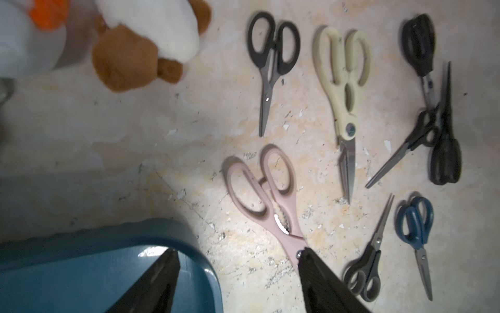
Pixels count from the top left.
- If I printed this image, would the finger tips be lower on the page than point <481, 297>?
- No.
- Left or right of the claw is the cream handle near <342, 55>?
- Easy: right.
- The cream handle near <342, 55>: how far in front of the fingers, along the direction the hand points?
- It's 182 millimetres.
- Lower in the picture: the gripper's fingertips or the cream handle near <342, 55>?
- The gripper's fingertips are lower in the picture.
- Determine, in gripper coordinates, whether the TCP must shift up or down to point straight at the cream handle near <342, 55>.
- It's up.
